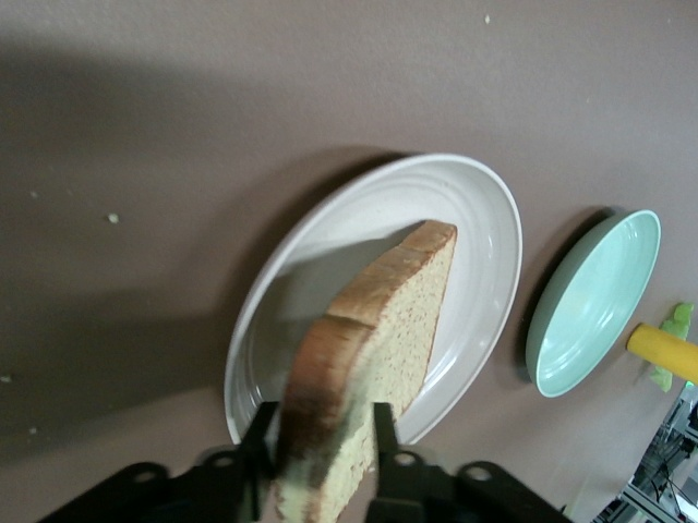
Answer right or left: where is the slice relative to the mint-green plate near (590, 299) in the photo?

Left.

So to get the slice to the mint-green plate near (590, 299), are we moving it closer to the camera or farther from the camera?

Farther.

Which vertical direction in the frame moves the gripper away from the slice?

Down.

